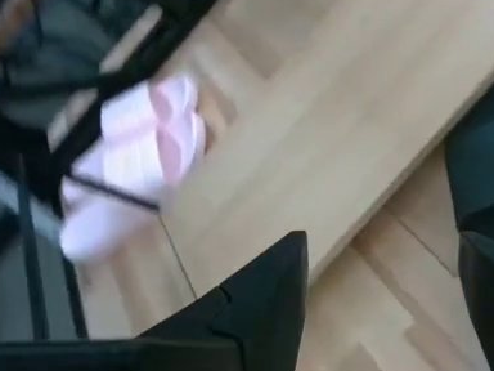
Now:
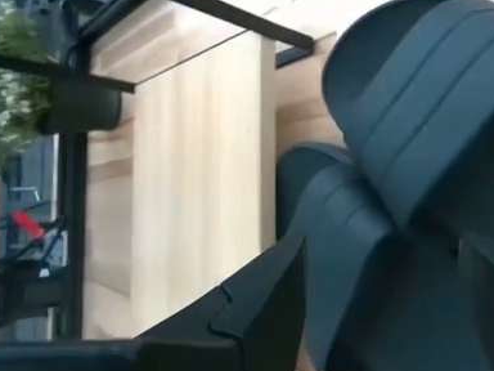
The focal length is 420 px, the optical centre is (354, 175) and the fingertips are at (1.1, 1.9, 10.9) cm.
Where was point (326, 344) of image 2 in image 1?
[476, 208]
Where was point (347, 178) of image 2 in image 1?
out of view
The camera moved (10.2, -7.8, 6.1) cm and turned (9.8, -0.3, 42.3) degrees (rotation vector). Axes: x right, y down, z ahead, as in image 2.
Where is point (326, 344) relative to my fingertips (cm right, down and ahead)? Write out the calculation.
Match in image 1: (476, 208)
Lens distortion: small
Without the rotation = (476, 208) rotated by (-9.8, 0.3, -42.3) degrees = (495, 182)
Parallax in x = 495 - 326 = 169 px
Pixels from centre = 495 - 354 = 141 px
Depth = (focal length × move right - pixels from centre × move ahead) / parallax = (420 × 10.2 - 141 × 6.1) / 169 = (4284 - 860.1) / 169 = 3423.9 / 169 = 20.3 cm
Right of the camera = (x - centre x) × depth / focal length = (326 - 354) × 20.3 / 420 = -1.4 cm
Down from the camera = (y - centre y) × depth / focal length = (344 - 175) × 20.3 / 420 = 8.2 cm
Offset = (right, down, depth) - fingertips = (-1.4, 8.2, 20.3) - (1.1, 1.9, 10.9) = (-2.5, 6.3, 9.4) cm
Between the fingers? no
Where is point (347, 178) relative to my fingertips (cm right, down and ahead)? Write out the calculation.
Match in image 1: out of view, so can't triangulate
Depth by eye ≈ 21.8 cm
Right of the camera = (x - centre x) × depth / focal length = (347 - 354) × 21.8 / 420 = -0.4 cm
Down from the camera = (y - centre y) × depth / focal length = (178 - 175) × 21.8 / 420 = 0.2 cm
Offset = (right, down, depth) - fingertips = (-0.4, 0.2, 21.8) - (1.1, 1.9, 10.9) = (-1.5, -1.7, 10.9) cm
Between the fingers? no
